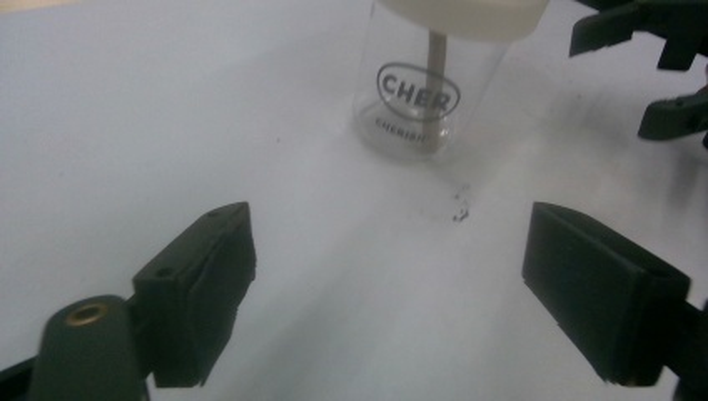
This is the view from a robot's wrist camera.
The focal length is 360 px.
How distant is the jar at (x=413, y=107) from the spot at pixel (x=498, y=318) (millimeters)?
Roughly 111 millimeters
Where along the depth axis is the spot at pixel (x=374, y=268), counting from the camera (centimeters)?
Roughly 17.5 centimeters
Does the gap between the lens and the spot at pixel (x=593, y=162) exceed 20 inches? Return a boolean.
False
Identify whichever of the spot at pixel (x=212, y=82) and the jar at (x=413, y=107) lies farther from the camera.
The spot at pixel (x=212, y=82)
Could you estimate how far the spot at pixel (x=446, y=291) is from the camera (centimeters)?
Roughly 17.4 centimeters
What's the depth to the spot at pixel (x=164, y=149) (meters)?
Roughly 0.197 meters
